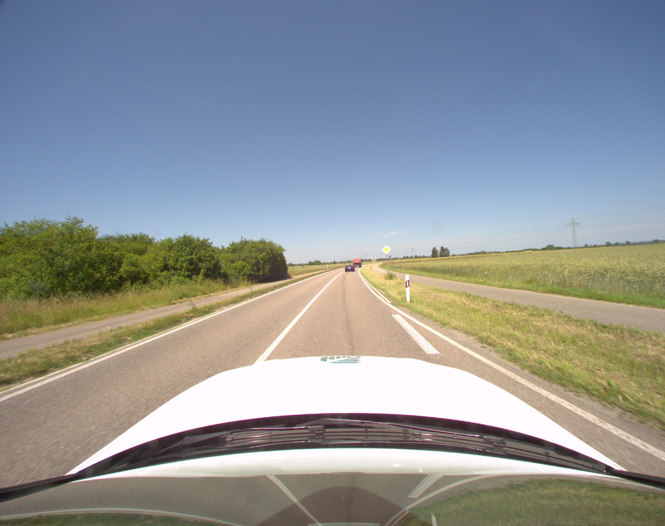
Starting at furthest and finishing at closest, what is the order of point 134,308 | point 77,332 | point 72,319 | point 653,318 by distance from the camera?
point 134,308 → point 72,319 → point 77,332 → point 653,318

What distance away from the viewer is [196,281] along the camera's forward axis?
22016 mm

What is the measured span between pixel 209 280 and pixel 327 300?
57.0ft

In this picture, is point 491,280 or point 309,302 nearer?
point 309,302

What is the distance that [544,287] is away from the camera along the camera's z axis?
10.9 metres

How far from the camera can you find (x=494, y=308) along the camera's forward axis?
7.87 meters

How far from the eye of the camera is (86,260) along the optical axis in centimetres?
1639

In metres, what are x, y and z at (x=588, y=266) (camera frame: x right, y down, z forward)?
(12.48, 0.25, 12.35)

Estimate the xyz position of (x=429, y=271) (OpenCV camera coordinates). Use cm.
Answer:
(1048, 115, 2831)

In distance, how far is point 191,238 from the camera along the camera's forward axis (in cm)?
2427

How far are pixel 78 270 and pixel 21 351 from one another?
40.4 ft

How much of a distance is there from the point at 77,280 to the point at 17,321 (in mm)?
7108

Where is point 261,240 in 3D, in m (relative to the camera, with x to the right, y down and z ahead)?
(-10.18, -2.80, 33.63)

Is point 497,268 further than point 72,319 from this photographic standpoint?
Yes

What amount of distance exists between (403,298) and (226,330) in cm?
649

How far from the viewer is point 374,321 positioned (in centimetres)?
644

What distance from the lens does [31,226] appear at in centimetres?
1607

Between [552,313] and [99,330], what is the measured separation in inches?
522

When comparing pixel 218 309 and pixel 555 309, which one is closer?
pixel 555 309

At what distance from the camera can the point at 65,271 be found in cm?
1556

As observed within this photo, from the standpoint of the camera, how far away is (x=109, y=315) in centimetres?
1220

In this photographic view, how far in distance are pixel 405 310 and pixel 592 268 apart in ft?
36.3

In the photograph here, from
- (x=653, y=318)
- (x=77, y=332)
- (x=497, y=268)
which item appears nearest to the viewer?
(x=653, y=318)
